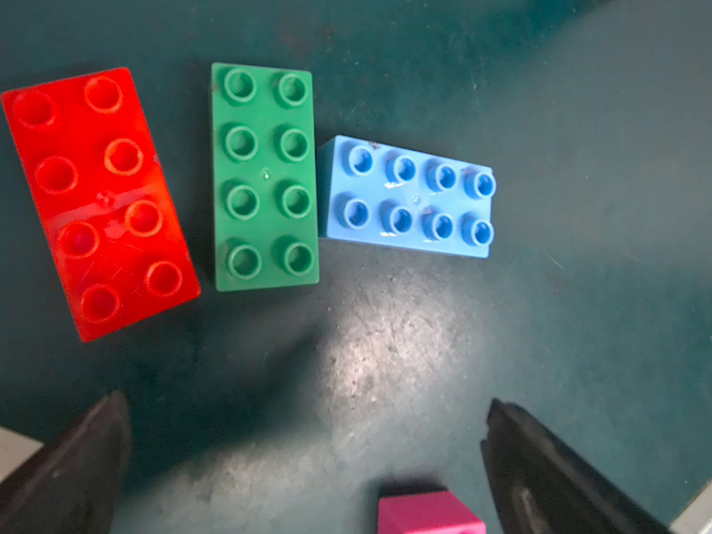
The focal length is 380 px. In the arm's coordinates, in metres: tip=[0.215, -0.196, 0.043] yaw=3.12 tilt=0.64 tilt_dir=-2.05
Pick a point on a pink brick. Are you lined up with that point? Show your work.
Pink brick: pixel (427, 527)
Spot straight below the gripper: (278, 383)
Offset right in the picture ≈ 0.045 m
Offset up in the picture ≈ -0.041 m
Picture right, in the arm's axes = (cos(yaw), sin(yaw)) = (cos(3.12), sin(3.12)) = (-1.000, 0.022)
Picture up, in the arm's axes = (-sin(yaw), cos(yaw)) = (-0.022, -1.000)
Move = offset right × picture right + offset up × picture up = 0.045 × (-1.000, 0.022) + (-0.041) × (-0.022, -1.000) = (-0.044, 0.042) m
Goal = tip + move = (0.215, -0.196) + (-0.044, 0.042) = (0.171, -0.154) m
Length of the move = √((-0.044)² + 0.042²) = 0.061 m
Lined up (within 0.02 m)? 0.061 ≥ 0.02, so no
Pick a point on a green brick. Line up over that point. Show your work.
Green brick: pixel (263, 98)
Spot straight below the gripper: (278, 383)
Offset right in the picture ≈ -0.009 m
Offset up in the picture ≈ 0.085 m
Picture right, in the arm's axes = (cos(yaw), sin(yaw)) = (cos(3.12), sin(3.12)) = (-1.000, 0.022)
Picture up, in the arm's axes = (-sin(yaw), cos(yaw)) = (-0.022, -1.000)
Move = offset right × picture right + offset up × picture up = -0.009 × (-1.000, 0.022) + 0.085 × (-0.022, -1.000) = (0.007, -0.085) m
Goal = tip + move = (0.215, -0.196) + (0.007, -0.085) = (0.222, -0.281) m
Length of the move = √(0.007² + (-0.085)²) = 0.085 m
Lined up before moving (within 0.02 m)? 0.085 ≥ 0.02, so no
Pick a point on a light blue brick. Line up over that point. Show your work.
Light blue brick: pixel (404, 198)
Spot straight below the gripper: (278, 383)
Offset right in the picture ≈ 0.039 m
Offset up in the picture ≈ 0.058 m
Picture right, in the arm's axes = (cos(yaw), sin(yaw)) = (cos(3.12), sin(3.12)) = (-1.000, 0.022)
Picture up, in the arm's axes = (-sin(yaw), cos(yaw)) = (-0.022, -1.000)
Move = offset right × picture right + offset up × picture up = 0.039 × (-1.000, 0.022) + 0.058 × (-0.022, -1.000) = (-0.040, -0.057) m
Goal = tip + move = (0.215, -0.196) + (-0.040, -0.057) = (0.175, -0.253) m
Length of the move = √((-0.040)² + (-0.057)²) = 0.070 m
Lined up before moving (within 0.02 m)? 0.070 ≥ 0.02, so no
